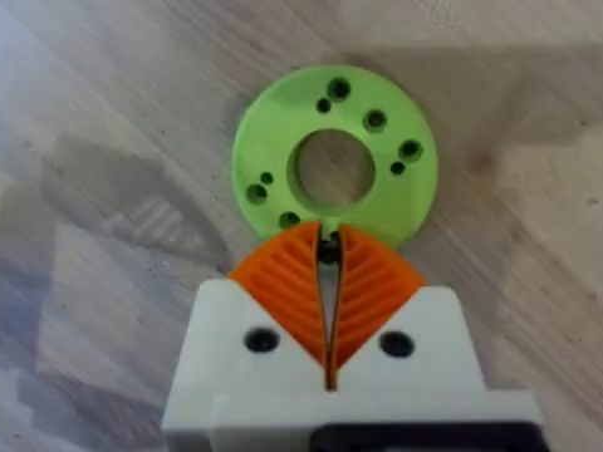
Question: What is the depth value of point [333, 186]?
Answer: That's 21.5 cm.

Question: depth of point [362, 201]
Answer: Estimated at 20.3 cm.

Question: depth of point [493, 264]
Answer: Around 21.3 cm.

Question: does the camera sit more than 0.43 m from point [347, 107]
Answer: Nope.

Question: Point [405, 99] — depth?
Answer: Approximately 19.0 cm.

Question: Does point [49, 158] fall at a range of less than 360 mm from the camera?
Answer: Yep.

